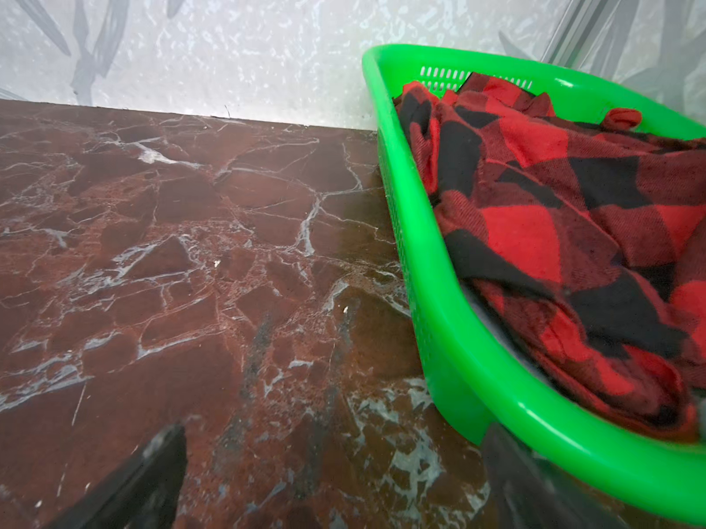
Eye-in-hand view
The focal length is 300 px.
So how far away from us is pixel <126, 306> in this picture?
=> Maybe 183 mm.
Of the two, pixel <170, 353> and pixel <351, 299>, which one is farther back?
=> The more distant is pixel <351, 299>.
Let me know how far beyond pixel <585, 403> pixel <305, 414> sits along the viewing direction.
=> Something like 55 mm.
